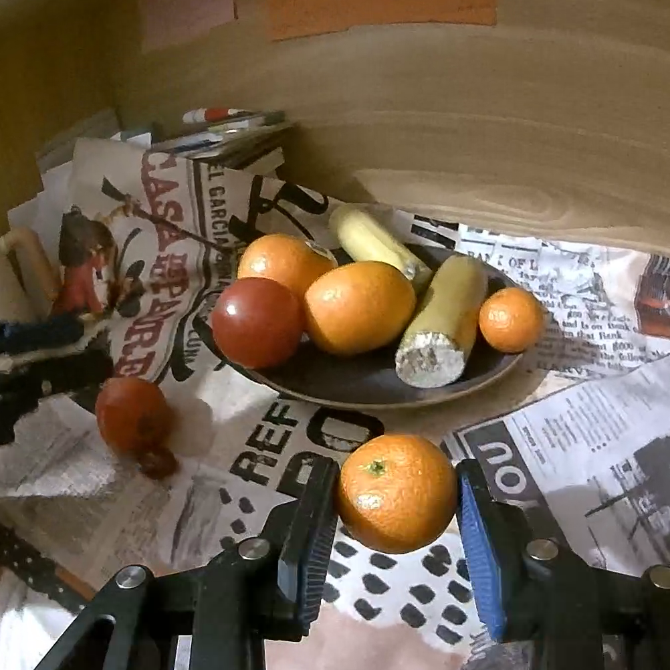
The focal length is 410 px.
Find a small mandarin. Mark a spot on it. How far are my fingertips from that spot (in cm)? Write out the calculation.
Where the fingertips would meet: at (397, 485), depth ≈ 12.9 cm
Small mandarin: at (511, 318), depth ≈ 21.2 cm
Ahead = object depth - fingertip depth = 21.2 - 12.9 = 8.3 cm
Right of the fingertips ≈ 6.1 cm
Down from the fingertips ≈ -6.5 cm
Distance = √(ahead² + right² + down²) = √(8.3² + 6.1² + (-6.5)²) = 12.2 cm
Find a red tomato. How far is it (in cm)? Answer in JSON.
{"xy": [257, 321], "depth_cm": 19.5}
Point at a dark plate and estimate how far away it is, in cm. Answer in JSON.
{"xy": [459, 377], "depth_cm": 21.9}
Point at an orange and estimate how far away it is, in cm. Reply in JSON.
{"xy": [397, 492], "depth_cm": 9.8}
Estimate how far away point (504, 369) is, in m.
0.21
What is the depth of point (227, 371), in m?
0.25
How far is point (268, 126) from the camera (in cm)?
30.4
